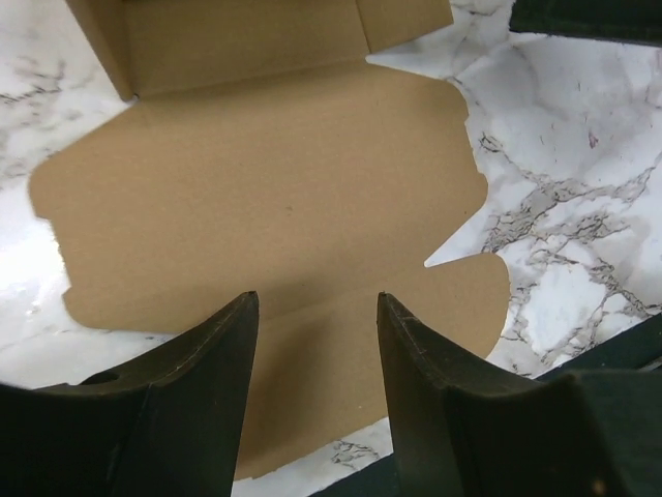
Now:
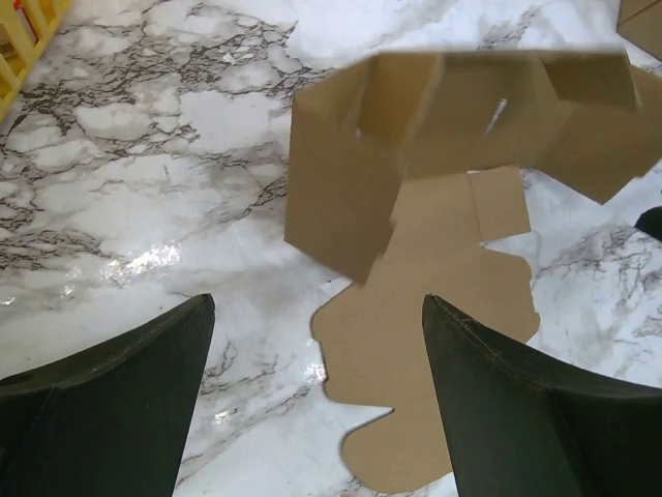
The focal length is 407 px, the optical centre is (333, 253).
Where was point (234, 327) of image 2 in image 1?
out of view
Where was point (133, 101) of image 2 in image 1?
out of view
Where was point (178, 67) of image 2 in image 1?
out of view
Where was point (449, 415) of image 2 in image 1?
on the gripper
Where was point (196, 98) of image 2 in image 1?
out of view
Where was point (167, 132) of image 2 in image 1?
out of view
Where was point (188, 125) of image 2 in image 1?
out of view
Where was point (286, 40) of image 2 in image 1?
out of view
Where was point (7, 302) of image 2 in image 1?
out of view
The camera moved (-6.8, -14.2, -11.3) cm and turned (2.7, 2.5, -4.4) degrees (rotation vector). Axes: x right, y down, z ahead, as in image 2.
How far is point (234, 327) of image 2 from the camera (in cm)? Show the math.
In image 1: out of view, so can't triangulate
Depth ≈ 25.9 cm
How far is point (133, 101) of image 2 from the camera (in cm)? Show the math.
In image 1: out of view, so can't triangulate
Depth ≈ 24.7 cm
